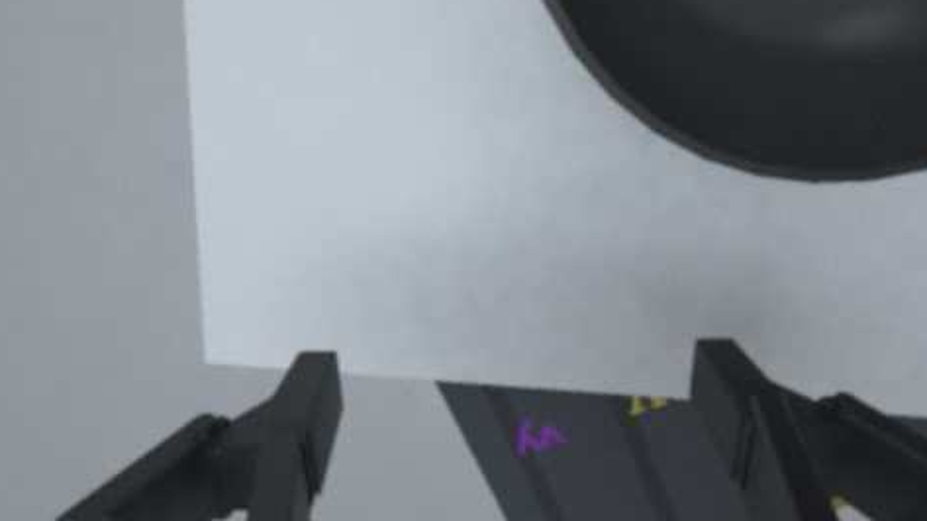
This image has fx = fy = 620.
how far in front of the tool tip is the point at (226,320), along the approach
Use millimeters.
approximately 67 mm

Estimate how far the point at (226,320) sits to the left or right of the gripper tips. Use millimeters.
98 mm to the left

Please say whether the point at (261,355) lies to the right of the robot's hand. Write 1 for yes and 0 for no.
0

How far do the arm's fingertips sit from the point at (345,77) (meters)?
approximately 0.103 m

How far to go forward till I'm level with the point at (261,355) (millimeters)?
approximately 67 mm

